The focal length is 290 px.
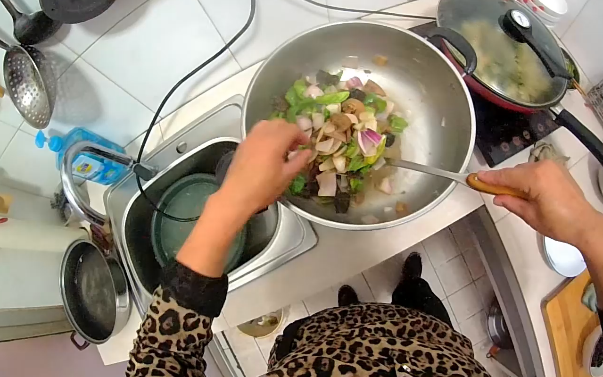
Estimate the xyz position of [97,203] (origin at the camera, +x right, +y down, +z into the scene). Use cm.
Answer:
(-61.2, 3.8, 70.8)

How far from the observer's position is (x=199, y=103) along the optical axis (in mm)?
691

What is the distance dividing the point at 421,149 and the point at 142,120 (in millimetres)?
682

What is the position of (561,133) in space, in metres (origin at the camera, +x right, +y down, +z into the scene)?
(0.655, -0.149, 0.502)

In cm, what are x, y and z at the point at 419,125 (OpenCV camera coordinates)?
(20.9, -11.4, 48.0)

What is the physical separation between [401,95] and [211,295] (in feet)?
1.507

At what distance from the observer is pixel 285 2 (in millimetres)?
547

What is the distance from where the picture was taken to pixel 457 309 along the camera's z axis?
1.140 meters

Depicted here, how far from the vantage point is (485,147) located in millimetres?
498

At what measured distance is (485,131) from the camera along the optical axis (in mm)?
497

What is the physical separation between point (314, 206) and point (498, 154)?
1.247 ft

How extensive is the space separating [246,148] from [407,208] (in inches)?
10.68

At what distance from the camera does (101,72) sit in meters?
0.491

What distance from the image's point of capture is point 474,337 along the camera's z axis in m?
1.095

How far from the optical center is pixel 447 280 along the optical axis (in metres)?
1.209

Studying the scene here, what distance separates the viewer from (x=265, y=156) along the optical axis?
31.6 centimetres
